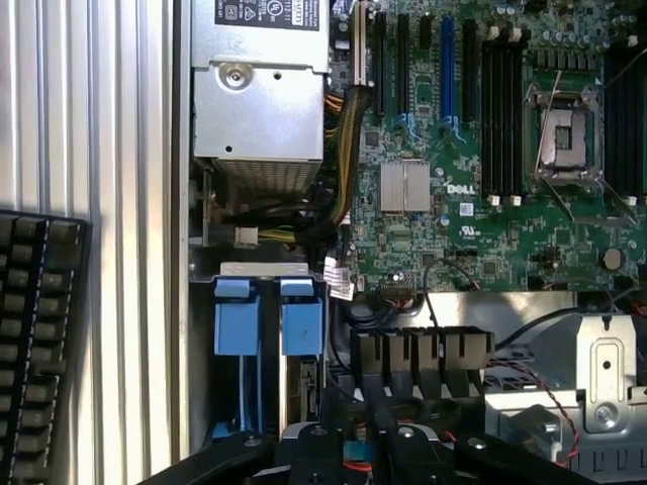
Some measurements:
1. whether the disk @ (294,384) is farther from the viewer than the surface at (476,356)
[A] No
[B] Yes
A
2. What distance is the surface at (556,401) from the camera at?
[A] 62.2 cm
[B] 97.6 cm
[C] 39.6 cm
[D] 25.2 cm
D
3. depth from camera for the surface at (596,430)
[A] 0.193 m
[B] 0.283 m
B
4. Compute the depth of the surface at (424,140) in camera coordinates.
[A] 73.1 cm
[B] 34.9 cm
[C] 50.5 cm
B
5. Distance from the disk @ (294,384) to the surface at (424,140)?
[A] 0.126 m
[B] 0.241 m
B
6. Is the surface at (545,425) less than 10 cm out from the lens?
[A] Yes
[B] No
B
